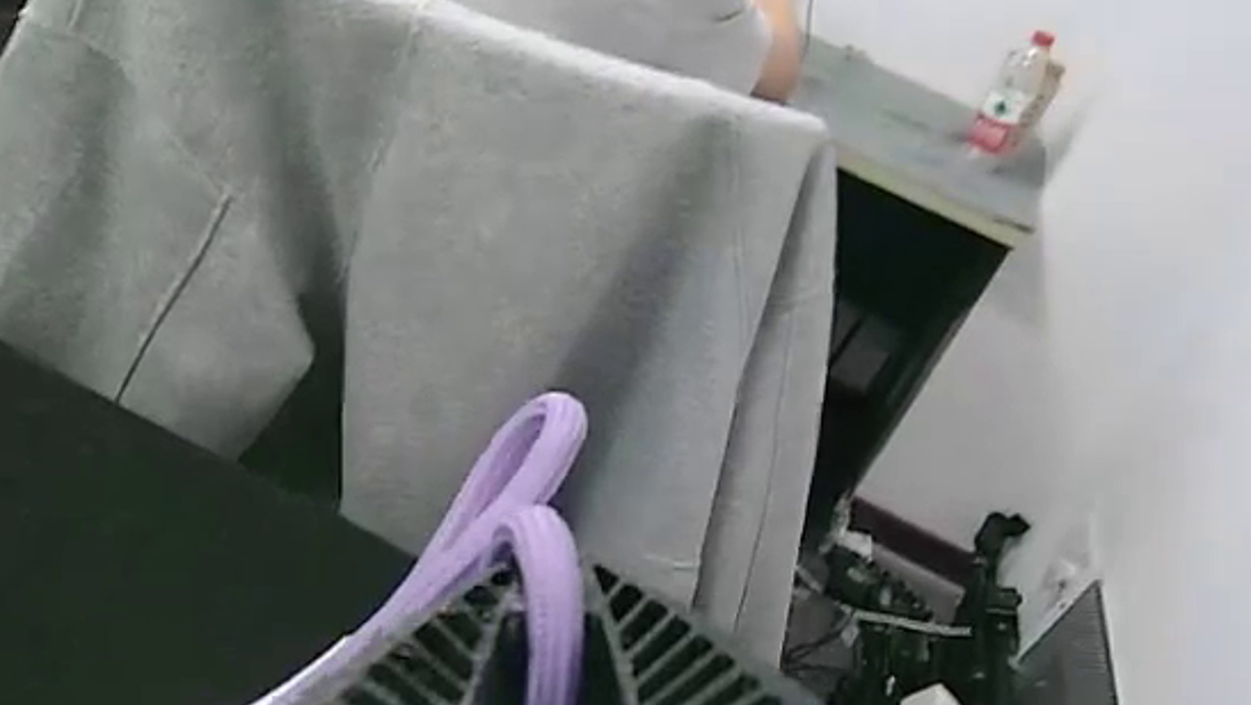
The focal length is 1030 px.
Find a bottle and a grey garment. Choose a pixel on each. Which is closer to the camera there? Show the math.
Bottle: at (1016, 104), depth ≈ 171.2 cm
Grey garment: at (259, 156), depth ≈ 63.0 cm
Compare the depths: 63.0 < 171.2
Answer: grey garment
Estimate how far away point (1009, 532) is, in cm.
181.4
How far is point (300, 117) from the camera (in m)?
0.618
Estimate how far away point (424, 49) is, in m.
0.576
